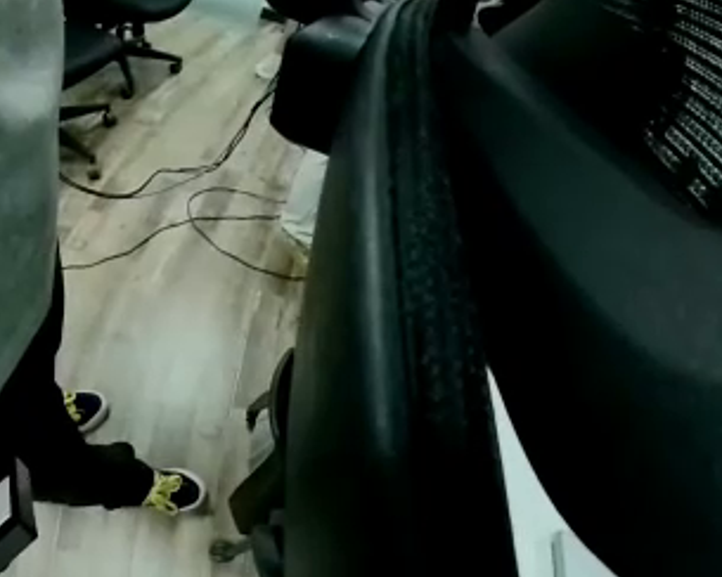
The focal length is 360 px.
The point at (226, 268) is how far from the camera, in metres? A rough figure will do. 1.25 metres
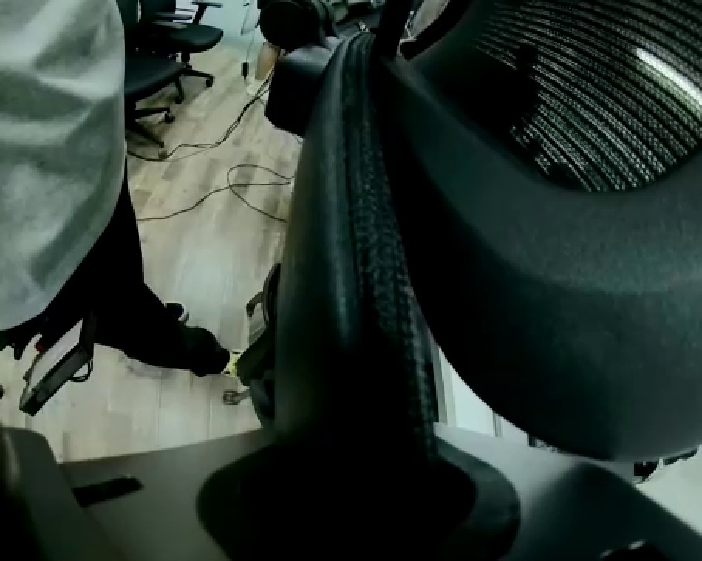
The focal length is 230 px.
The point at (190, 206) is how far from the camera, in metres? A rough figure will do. 1.02 metres
